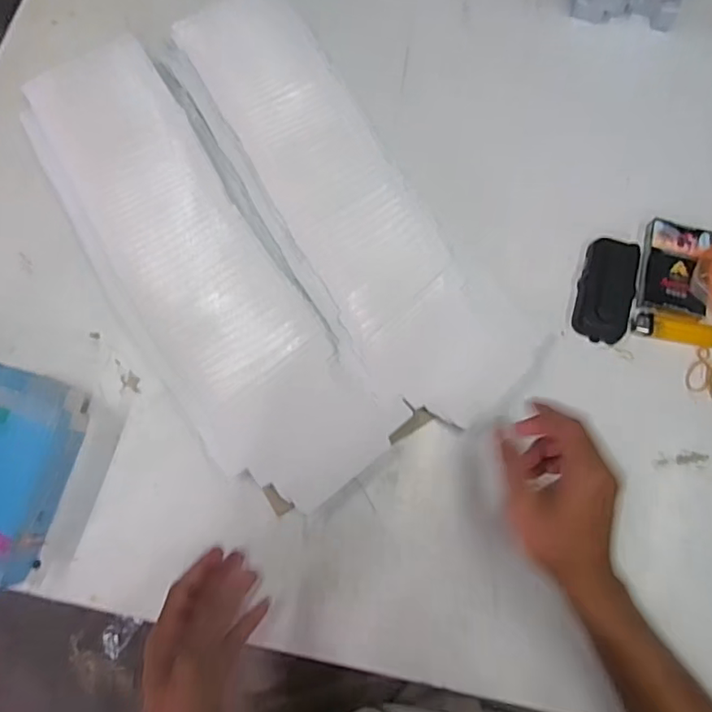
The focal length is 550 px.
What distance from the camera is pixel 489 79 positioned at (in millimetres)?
600

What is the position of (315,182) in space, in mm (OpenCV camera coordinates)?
(-40, -176, 550)

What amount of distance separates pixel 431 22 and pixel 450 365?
40.9 cm

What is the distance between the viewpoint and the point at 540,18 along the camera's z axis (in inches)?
24.64

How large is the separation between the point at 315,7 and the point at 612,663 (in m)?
0.68

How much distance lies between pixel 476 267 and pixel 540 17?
33.8cm

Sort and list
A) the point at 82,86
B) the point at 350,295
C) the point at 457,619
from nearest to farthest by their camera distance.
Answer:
1. the point at 457,619
2. the point at 350,295
3. the point at 82,86

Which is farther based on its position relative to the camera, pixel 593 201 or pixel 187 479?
pixel 593 201

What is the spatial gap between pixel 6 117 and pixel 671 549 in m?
0.78

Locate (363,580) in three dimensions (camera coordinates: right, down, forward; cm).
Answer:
(0.7, 19.4, 47.9)

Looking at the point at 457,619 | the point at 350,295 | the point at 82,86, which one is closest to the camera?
the point at 457,619

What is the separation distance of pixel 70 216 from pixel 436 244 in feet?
1.22

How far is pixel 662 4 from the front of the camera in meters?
0.60

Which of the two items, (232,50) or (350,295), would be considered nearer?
(350,295)

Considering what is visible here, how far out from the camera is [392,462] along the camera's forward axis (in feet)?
1.66

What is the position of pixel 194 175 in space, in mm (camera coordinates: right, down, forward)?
(-163, -183, 555)

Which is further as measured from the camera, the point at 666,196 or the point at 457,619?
the point at 666,196

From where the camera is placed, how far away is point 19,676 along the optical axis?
105.8 cm

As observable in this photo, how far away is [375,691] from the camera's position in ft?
1.69

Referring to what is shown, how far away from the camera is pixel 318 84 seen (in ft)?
1.89

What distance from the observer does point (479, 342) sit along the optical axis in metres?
0.52

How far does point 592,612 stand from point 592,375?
8.90 inches

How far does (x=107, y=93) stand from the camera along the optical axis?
583mm
